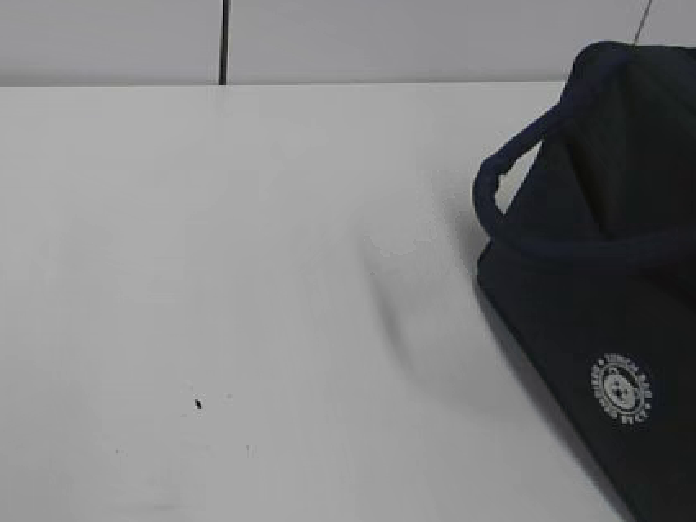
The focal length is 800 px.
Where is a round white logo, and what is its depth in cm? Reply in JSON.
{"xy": [619, 390], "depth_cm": 37.6}
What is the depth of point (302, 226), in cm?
52.9
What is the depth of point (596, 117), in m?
0.379
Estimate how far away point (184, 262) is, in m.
0.496
